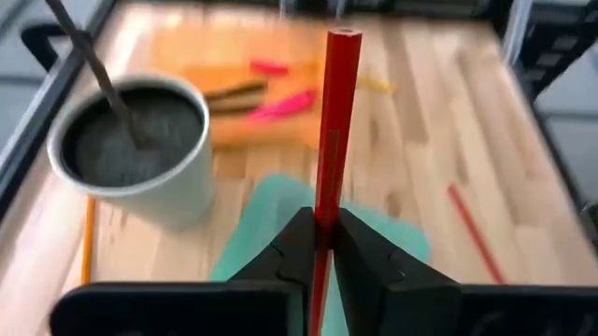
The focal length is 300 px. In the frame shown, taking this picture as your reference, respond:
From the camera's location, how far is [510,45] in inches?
21.56

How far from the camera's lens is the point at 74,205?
36.5 cm

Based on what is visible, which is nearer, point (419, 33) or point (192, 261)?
point (192, 261)

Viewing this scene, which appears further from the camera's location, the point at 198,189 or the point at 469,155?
the point at 469,155

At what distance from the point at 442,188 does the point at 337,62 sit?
39.0 cm

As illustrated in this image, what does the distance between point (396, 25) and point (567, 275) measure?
48.4cm

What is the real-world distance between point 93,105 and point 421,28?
0.566 m

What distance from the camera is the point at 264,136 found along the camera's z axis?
0.420 m

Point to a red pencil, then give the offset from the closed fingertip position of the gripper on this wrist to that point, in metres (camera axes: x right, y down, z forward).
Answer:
(334, 131), offset (-0.001, -0.030, -0.029)

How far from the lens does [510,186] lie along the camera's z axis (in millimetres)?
421

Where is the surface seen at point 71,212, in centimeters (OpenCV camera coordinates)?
(-27.7, 5.1, 36.1)

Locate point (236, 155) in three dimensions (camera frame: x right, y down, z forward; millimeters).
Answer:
(-88, -21, 417)

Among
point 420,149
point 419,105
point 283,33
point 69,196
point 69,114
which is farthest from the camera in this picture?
point 283,33

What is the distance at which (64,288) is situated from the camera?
0.320 meters

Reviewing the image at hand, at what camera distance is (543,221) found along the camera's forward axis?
398mm

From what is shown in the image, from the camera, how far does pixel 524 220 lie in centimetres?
39.7

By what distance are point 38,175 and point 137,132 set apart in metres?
0.219

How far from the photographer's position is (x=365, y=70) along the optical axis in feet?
1.695
